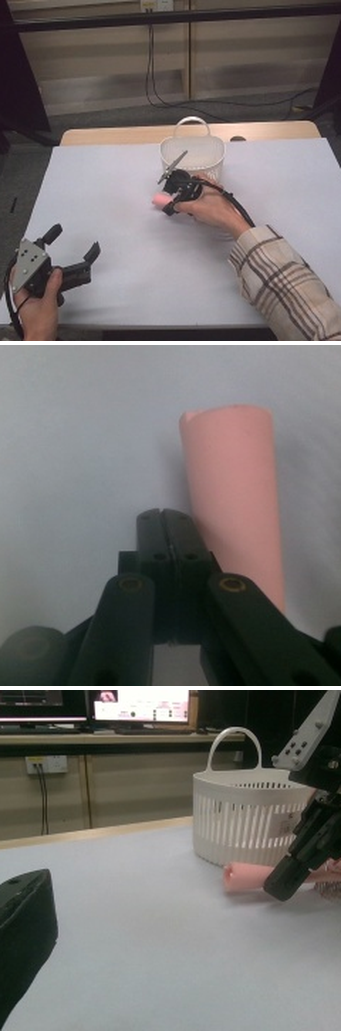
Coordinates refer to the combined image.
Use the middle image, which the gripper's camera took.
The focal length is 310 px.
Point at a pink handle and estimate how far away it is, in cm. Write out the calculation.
Pixel: (236, 497)
Opposite edges: (194, 513), (278, 506)
Span in the image = √((278 − 194)² + (513 − 506)²) = 84 px
Actual span ≈ 2.2 cm
Distance from the camera = focal length × actual span ÷ span in the image = 310 × 2.2 ÷ 84 = 8.1 cm
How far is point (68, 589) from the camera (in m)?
0.121
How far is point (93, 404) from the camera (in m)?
0.140
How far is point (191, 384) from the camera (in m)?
0.137
